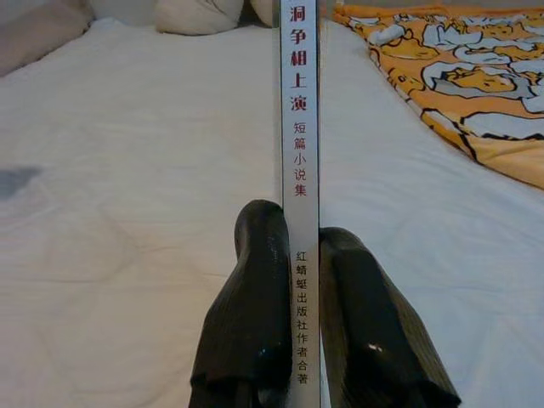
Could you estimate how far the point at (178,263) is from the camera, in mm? Roughly 300 millimeters.
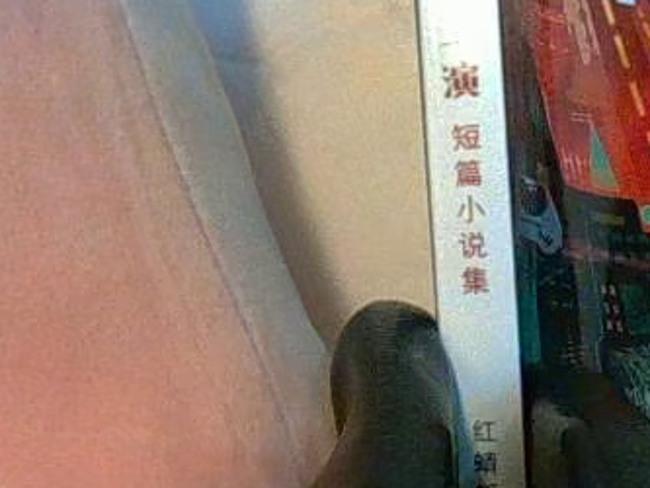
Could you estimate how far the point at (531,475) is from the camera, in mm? Roughly 82 millimeters.
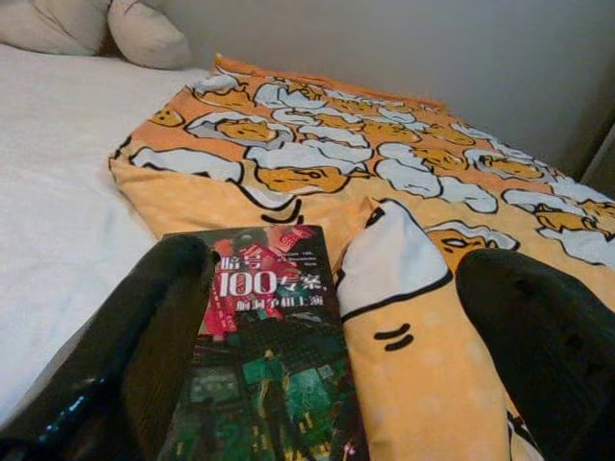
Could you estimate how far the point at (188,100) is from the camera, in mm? Roughly 780 millimeters.
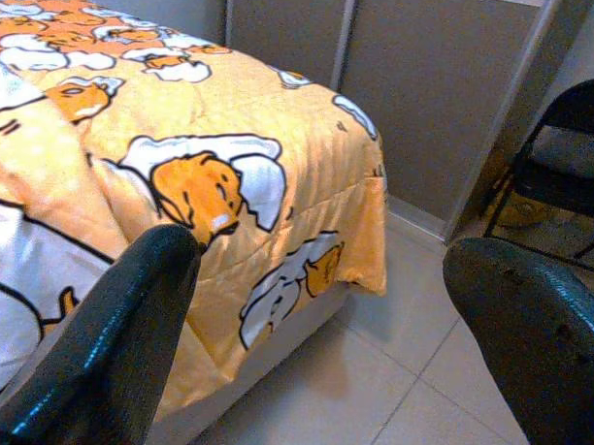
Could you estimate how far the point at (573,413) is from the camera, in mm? Roughly 65 millimeters.
